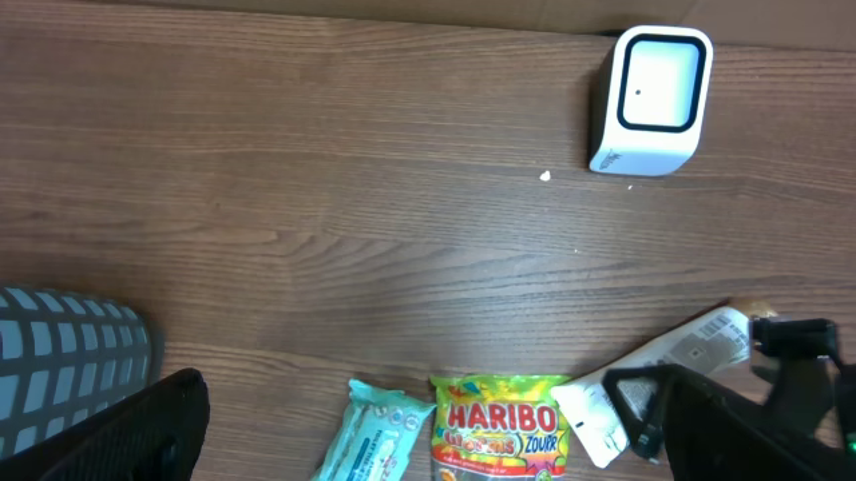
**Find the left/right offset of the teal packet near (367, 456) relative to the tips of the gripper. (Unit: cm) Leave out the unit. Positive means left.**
5.6

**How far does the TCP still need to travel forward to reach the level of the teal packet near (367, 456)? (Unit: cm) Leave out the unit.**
19.3

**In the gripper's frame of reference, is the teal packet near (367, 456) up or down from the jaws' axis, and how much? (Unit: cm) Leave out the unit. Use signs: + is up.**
-27.2

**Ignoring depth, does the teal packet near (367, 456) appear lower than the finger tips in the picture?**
yes

